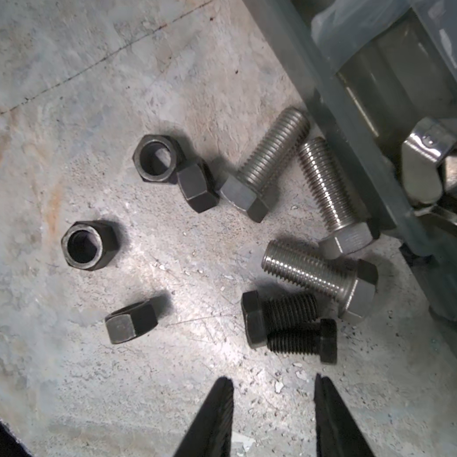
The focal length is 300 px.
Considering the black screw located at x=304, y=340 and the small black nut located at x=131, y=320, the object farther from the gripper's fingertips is the small black nut.
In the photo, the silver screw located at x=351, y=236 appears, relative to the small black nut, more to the right.
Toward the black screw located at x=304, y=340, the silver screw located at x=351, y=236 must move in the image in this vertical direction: down.
